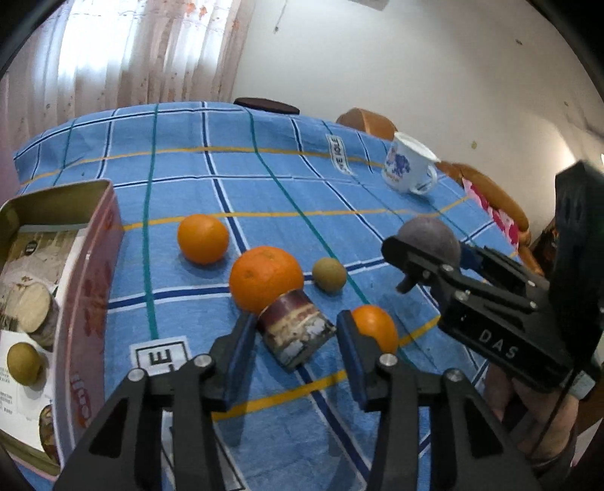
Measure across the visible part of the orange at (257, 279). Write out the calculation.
Actual size ≈ 4.4 cm
Endpoints: (232, 295), (294, 257)
Apparent size = √((294 − 232)² + (295 − 257)²) = 73 px
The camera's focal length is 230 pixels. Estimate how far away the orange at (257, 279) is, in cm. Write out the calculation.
Depth = focal length × actual size ÷ apparent size = 230 × 4.4 ÷ 73 = 13.9 cm
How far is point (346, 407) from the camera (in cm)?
11.3
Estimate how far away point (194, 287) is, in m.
0.144
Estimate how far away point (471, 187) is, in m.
1.836
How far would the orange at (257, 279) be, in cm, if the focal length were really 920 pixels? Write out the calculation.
Depth = focal length × actual size ÷ apparent size = 920 × 4.4 ÷ 73 = 55.5 cm
